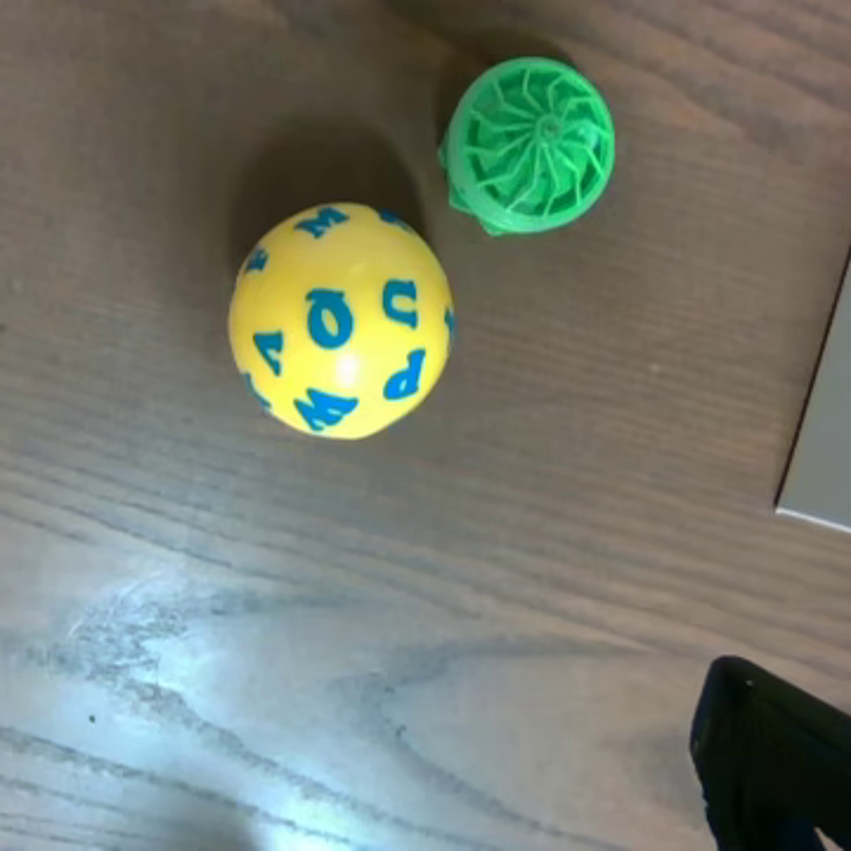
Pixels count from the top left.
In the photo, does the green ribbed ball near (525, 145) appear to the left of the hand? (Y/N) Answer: N.
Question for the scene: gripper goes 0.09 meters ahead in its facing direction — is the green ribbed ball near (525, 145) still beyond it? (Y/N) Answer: Y.
